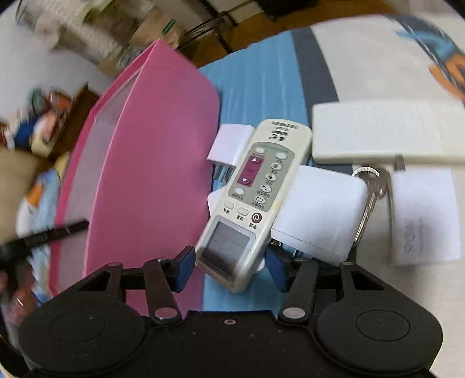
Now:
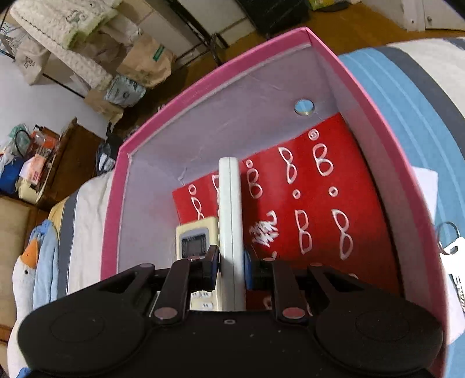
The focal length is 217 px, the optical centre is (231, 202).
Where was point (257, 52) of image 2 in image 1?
[141, 60]
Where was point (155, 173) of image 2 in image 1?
[112, 130]
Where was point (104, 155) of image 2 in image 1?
hidden
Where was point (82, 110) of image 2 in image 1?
[95, 76]
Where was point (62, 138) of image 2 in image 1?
[73, 102]
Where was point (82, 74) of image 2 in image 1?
[95, 46]
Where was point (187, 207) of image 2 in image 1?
hidden
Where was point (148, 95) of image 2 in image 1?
hidden
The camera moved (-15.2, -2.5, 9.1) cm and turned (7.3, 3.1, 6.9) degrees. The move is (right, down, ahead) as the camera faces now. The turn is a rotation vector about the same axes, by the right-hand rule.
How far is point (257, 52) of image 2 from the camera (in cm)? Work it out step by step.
Same point in image 1: (141, 60)
Lens distortion: too large to triangulate
Estimated depth ≈ 12.1 cm
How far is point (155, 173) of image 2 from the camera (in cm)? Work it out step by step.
Same point in image 1: (112, 130)
Lens distortion: too large to triangulate
Estimated depth ≈ 23.5 cm
